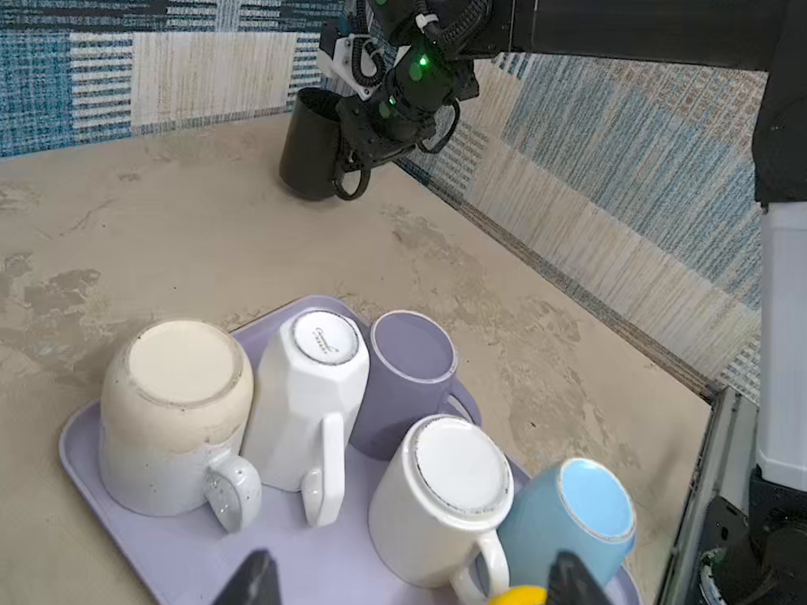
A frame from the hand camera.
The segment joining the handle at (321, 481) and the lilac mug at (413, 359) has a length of 0.11 metres.
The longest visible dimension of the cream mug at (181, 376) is 0.12 metres.
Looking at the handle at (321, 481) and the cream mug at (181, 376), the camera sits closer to the cream mug.
